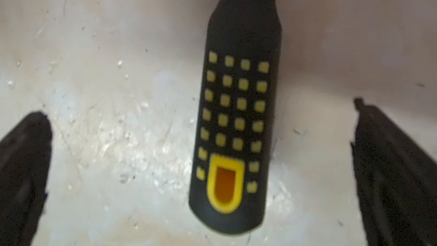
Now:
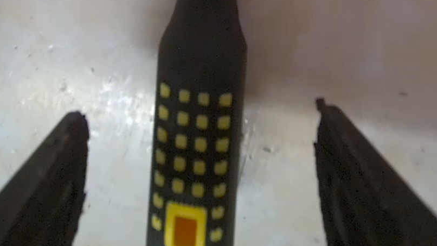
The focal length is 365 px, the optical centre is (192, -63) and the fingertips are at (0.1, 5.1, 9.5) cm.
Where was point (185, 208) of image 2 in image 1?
[226, 160]
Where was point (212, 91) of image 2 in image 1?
[252, 59]
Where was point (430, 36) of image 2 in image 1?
out of view
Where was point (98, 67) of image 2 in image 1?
[152, 48]
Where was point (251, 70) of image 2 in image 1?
[285, 57]
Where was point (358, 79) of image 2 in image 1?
[380, 69]
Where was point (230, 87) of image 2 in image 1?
[268, 57]
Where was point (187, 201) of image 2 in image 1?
[228, 153]
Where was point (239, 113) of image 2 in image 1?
[274, 82]
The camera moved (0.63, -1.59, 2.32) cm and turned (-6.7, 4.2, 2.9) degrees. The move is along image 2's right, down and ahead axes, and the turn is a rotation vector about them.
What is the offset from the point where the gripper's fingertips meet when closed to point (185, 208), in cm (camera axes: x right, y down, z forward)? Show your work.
Match in image 1: (226, 160)
Lens distortion: small
Without the rotation = (226, 160) rotated by (6.7, -4.2, -2.9) degrees = (207, 103)
Shift in y = 103 - 208 = -105 px
Pixels from centre = 103 - (-63) = 166 px
Depth = (focal length * move down - pixels from centre * move ahead) / shift = (365 * (-1.59) - 166 * 2.32) / (-105) = (-580.35 - 385.12) / (-105) = -965.47 / (-105) = 9.2 cm
Right of the camera: about -0.2 cm
Down from the camera: about 6.4 cm
Offset = (right, down, depth) - fingertips = (-0.2, 6.4, 9.2) - (0.1, 5.1, 9.5) = (-0.3, 1.3, -0.3) cm
Would the fingertips close on that exact spot? maybe
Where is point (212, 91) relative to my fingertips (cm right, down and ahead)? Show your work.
Match in image 1: (252, 59)
Lens distortion: small
Without the rotation = (252, 59) rotated by (6.7, -4.2, -2.9) degrees = (228, 10)
Shift in y = 10 - 91 = -81 px
Pixels from centre = 10 - (-63) = 73 px
Depth = (focal length * move down - pixels from centre * move ahead) / shift = (365 * (-1.59) - 73 * 2.32) / (-81) = (-580.35 - 169.36) / (-81) = -749.71 / (-81) = 9.3 cm
Right of the camera: about 0.5 cm
Down from the camera: about 3.6 cm
Offset = (right, down, depth) - fingertips = (0.5, 3.6, 9.3) - (0.1, 5.1, 9.5) = (0.4, -1.5, -0.2) cm
Would the fingertips close on that exact spot? maybe
